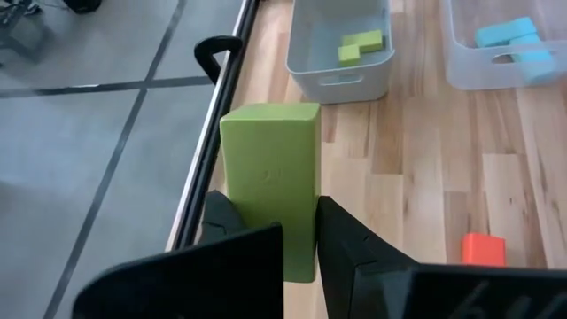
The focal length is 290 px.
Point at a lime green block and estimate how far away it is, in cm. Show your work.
Location: (270, 132)
Edges: (227, 193), (319, 193)
Size in the image = 319 − 227 = 92 px
True size ≈ 2.9 cm
Distance = focal length × true size ÷ size in the image = 290 × 2.9 ÷ 92 = 9.1 cm
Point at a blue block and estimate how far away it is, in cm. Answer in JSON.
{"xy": [493, 35], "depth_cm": 37.5}
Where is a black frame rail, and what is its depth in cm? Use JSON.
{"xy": [233, 43], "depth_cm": 50.9}
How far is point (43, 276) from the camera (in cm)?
159.7
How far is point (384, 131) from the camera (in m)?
0.383
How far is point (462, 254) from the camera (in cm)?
29.2
